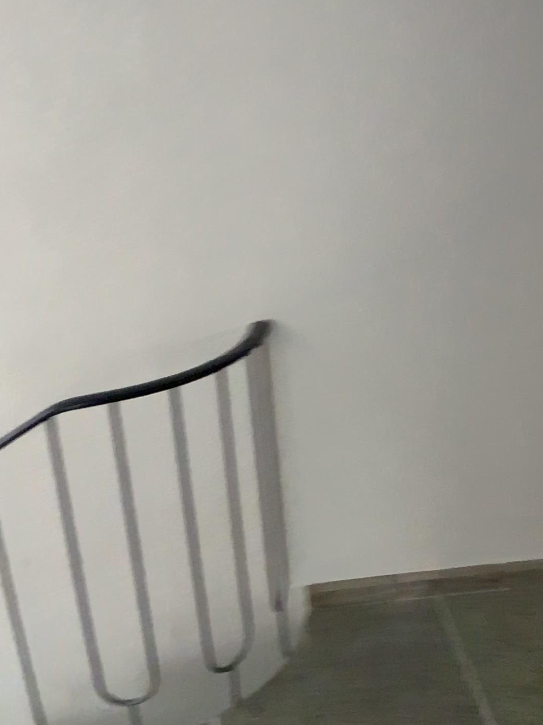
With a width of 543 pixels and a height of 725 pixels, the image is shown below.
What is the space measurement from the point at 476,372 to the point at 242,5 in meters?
1.14

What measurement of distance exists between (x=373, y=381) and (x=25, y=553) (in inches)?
44.1

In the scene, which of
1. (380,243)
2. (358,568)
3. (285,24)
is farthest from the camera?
(358,568)

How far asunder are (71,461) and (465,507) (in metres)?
1.15

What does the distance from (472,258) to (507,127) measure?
0.34 meters

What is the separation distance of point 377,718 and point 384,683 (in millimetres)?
123

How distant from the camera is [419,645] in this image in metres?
2.25

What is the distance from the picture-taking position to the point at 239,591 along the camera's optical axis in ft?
8.05

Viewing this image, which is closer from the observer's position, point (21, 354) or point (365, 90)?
point (365, 90)

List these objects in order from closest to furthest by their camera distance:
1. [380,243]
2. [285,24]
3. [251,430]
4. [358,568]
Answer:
[285,24] < [380,243] < [251,430] < [358,568]

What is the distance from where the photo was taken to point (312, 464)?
234 cm

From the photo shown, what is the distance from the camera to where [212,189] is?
206 cm

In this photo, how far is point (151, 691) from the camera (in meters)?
2.38

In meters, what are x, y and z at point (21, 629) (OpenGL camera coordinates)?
(-0.73, -0.78, -2.43)

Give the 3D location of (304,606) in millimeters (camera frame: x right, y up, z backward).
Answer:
(100, -741, -2472)

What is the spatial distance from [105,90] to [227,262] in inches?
20.2

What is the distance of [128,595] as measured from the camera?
95.7 inches

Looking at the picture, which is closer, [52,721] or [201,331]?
[201,331]

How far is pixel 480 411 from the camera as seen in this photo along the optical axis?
2300mm

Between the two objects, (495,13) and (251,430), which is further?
(251,430)

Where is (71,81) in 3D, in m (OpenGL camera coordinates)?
(-0.48, 0.67, -1.96)

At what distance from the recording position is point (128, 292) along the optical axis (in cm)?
214

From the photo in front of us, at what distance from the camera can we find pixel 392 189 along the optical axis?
208 centimetres
